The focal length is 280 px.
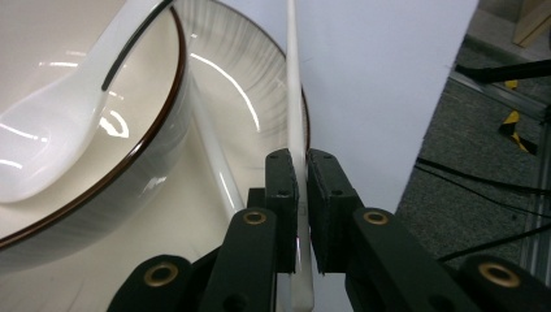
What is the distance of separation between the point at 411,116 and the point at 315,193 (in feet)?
0.376

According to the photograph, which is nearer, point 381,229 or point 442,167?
point 381,229

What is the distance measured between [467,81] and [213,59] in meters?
1.255

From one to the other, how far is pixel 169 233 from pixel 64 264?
43mm

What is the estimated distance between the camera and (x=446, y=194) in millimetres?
885

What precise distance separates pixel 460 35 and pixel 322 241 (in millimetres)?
209

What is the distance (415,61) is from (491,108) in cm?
113.1

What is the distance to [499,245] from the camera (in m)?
0.828

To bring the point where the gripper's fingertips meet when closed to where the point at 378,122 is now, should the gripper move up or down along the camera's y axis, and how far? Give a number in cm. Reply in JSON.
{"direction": "up", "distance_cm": 2.6}

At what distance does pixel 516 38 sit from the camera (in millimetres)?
1179

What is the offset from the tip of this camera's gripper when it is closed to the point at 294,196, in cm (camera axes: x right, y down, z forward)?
(-0.4, 0.5, -3.5)

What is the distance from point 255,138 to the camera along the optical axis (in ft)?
0.485

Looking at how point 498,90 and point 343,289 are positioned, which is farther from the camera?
point 498,90

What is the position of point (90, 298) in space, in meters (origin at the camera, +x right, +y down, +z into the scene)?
(-0.074, 0.057, 0.113)

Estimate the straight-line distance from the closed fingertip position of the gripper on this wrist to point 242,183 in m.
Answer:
0.038

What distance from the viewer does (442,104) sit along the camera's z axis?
104.0 centimetres

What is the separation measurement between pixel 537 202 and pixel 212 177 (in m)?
1.165

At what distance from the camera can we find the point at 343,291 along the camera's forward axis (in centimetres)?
12.2

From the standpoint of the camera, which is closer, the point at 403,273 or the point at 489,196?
the point at 403,273

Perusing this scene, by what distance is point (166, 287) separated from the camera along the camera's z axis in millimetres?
52

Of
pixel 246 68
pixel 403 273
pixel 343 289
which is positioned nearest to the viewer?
pixel 403 273

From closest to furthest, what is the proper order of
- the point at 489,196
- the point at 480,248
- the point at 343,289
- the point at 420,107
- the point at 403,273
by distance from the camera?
the point at 403,273, the point at 343,289, the point at 420,107, the point at 480,248, the point at 489,196

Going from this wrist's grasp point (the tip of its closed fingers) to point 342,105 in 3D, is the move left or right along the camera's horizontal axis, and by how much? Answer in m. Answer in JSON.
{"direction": "right", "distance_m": 0.031}

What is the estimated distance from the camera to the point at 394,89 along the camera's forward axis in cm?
17.7

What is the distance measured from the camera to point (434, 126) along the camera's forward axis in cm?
99.4

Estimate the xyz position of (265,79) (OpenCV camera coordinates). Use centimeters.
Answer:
(-0.5, -4.0, 14.9)

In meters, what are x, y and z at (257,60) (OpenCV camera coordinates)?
(-0.009, -0.051, 0.150)
